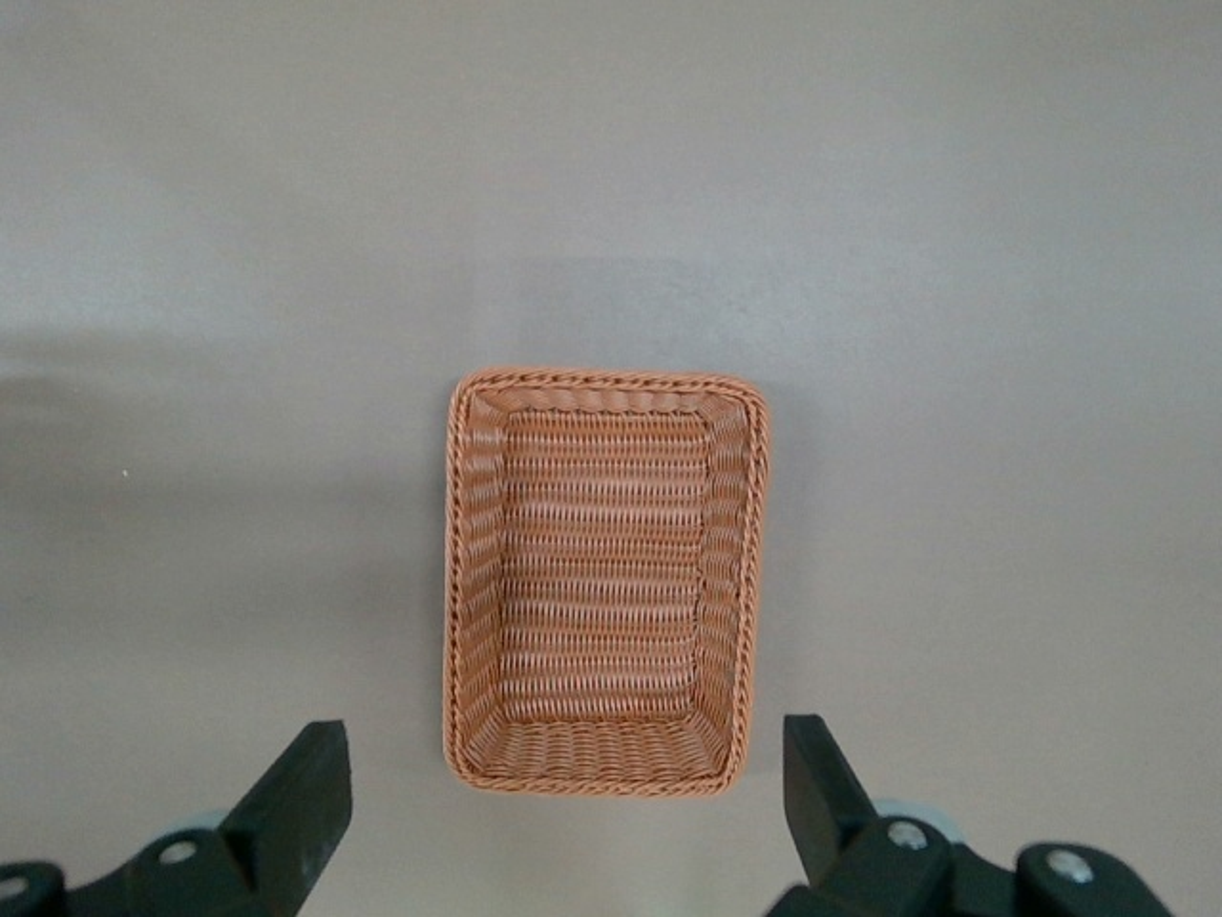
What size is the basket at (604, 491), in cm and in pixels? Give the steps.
True size: about 33.7 cm
Edge pixels: (599, 794), (609, 374)
Size in pixels = sqrt((609 - 599)^2 + (794 - 374)^2) = 420 px
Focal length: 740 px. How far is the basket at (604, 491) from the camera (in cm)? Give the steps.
Depth = focal length * true size / size in pixels = 740 * 33.7 / 420 = 59.4 cm
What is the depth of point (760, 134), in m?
0.587
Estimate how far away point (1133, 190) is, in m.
0.592
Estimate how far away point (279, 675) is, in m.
0.639
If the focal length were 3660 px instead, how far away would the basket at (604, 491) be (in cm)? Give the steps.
Depth = focal length * true size / size in pixels = 3660 * 33.7 / 420 = 293.7 cm
